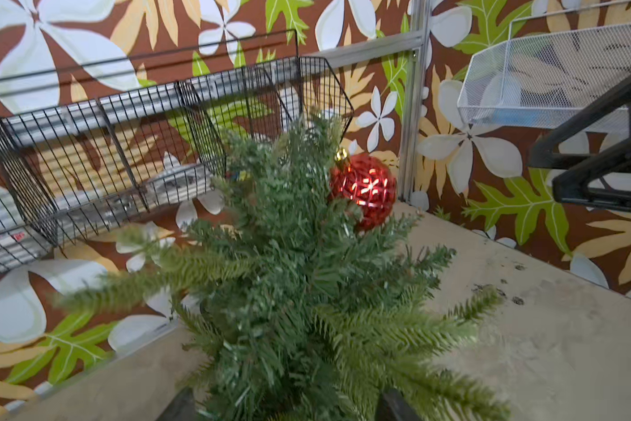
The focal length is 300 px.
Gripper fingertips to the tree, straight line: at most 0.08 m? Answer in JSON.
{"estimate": false}
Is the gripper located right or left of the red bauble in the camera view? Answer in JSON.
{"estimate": "left"}
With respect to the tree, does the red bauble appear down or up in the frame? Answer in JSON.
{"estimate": "up"}
